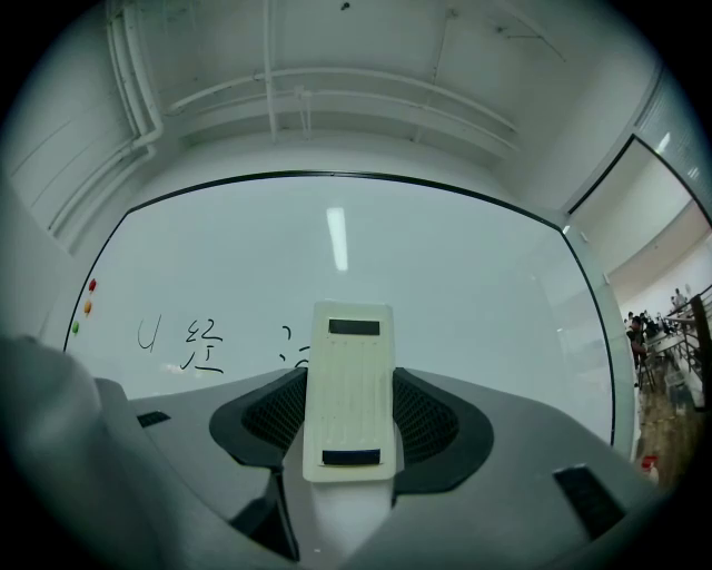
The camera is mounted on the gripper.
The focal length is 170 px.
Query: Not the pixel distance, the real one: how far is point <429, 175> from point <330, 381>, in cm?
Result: 142.5
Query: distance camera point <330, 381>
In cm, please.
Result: 8.8
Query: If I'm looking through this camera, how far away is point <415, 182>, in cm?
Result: 24.1
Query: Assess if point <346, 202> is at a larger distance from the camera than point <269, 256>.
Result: Yes.
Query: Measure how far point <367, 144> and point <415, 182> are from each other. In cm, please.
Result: 146.5
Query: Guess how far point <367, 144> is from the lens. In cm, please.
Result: 122.4
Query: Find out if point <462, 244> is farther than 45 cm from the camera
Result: No.
